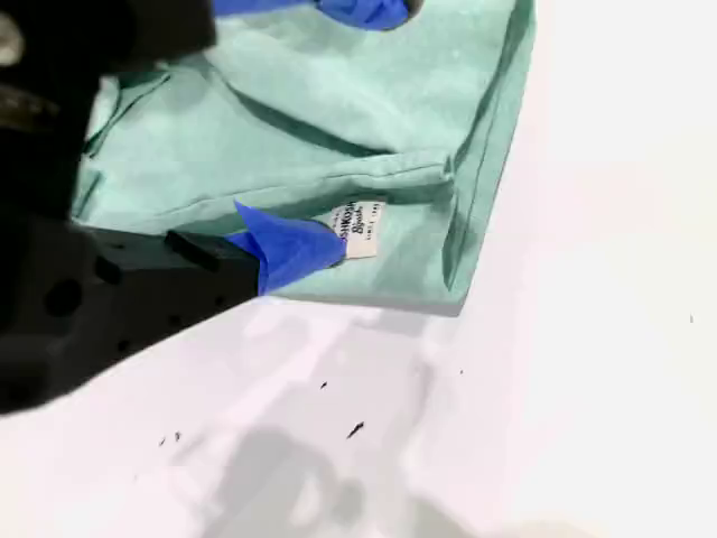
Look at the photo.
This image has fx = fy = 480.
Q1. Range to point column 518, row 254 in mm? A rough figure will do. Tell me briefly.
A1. About 137 millimetres.

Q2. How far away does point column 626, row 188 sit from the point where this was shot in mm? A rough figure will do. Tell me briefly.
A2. Estimated at 128 millimetres.

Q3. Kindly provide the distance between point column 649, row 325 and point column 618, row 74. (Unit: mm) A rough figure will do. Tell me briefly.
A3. Around 75 millimetres, point to point.

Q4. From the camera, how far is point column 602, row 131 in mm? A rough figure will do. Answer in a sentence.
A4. Its depth is about 133 millimetres.

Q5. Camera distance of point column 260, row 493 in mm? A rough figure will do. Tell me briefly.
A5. Maybe 164 millimetres.

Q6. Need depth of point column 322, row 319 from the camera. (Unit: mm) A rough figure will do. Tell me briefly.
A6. Roughly 163 millimetres from the viewpoint.

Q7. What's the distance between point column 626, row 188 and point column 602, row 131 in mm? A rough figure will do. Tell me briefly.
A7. About 19 millimetres apart.

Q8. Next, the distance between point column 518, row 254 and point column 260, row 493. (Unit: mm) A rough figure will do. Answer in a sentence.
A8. The distance is about 121 millimetres.

